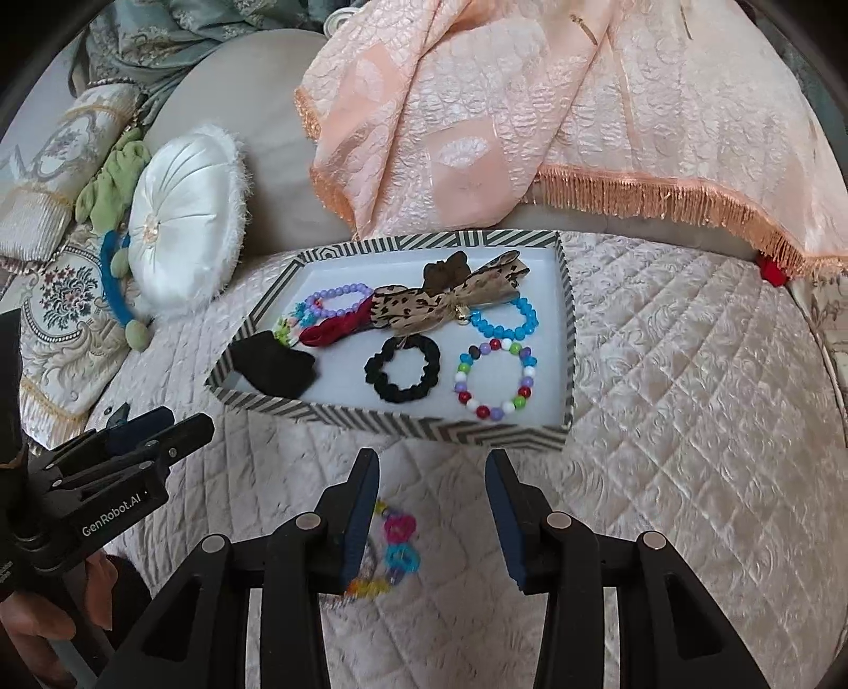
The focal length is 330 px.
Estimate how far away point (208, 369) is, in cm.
36.5
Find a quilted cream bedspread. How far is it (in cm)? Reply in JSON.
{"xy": [681, 396], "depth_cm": 19.7}
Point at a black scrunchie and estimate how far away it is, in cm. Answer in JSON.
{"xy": [387, 391], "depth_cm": 25.6}
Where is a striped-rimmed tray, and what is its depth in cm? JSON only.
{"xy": [466, 431], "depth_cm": 20.1}
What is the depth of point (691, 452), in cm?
17.0
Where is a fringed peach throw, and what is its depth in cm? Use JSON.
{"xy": [443, 113], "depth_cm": 30.3}
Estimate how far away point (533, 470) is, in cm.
19.9
